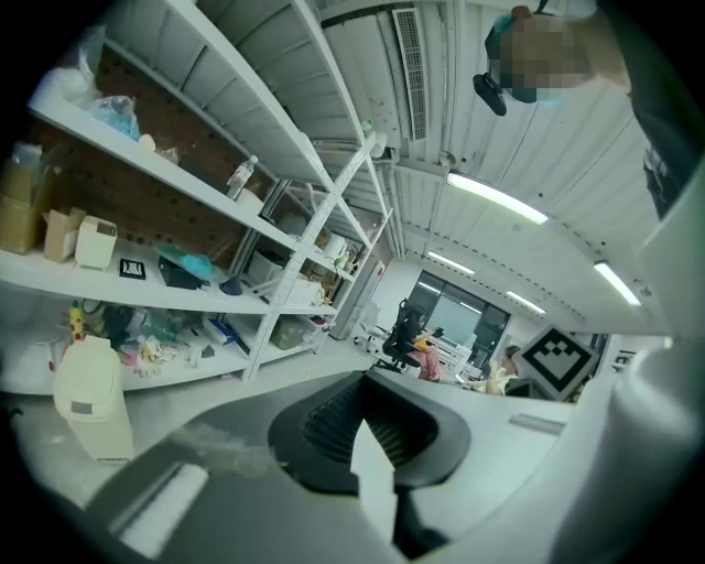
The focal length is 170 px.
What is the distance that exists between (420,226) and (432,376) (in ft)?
10.12

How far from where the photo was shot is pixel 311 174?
82.2cm

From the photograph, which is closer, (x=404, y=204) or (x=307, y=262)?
(x=307, y=262)

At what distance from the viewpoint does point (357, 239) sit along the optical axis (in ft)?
6.15

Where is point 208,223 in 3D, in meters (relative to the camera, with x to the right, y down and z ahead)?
(-1.030, -0.434, 0.870)

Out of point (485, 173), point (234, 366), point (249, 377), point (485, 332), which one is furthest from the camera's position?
point (485, 332)

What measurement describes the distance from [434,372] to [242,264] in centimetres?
241.7

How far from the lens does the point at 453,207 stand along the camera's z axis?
2429 mm

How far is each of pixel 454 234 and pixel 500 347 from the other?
4.09 metres

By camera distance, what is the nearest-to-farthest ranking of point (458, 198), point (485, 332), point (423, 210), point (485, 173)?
1. point (485, 173)
2. point (458, 198)
3. point (423, 210)
4. point (485, 332)

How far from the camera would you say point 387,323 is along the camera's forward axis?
491.3 centimetres

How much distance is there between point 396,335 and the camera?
2.16 metres

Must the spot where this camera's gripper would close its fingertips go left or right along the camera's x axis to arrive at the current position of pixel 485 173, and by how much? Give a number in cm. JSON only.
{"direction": "right", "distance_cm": 150.9}

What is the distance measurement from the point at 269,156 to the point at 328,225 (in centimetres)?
106.0

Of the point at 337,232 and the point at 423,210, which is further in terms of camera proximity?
the point at 423,210

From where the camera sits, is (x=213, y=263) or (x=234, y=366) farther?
(x=213, y=263)

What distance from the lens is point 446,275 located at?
4.92 metres

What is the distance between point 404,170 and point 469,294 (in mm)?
4450

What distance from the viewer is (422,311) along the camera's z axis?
2275 millimetres

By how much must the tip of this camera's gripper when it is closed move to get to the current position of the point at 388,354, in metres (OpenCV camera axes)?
(0.380, 0.856, 2.004)

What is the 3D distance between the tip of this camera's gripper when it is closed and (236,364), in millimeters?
1134

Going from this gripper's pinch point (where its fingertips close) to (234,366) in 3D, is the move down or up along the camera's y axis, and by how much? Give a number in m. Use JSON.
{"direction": "down", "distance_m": 0.432}

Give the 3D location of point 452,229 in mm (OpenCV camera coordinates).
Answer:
(1880, -1148, 3022)

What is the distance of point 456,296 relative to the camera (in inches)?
189.88

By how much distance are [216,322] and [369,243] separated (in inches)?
61.17

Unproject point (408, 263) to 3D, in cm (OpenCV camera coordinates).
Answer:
(152.6, -70.0, 505.0)

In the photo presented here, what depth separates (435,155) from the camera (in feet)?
5.52
